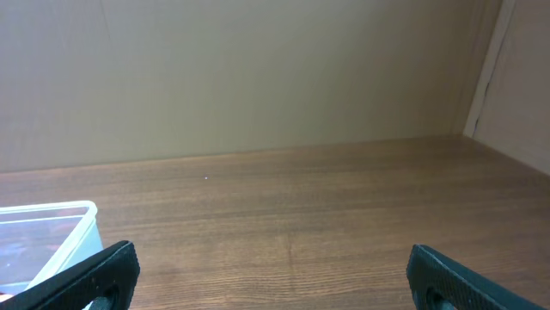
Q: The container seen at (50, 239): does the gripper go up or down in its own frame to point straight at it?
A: Down.
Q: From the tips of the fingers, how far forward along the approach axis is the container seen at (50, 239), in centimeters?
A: 16.5 centimetres.
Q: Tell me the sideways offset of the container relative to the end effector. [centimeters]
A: Left: 24.7 centimetres.
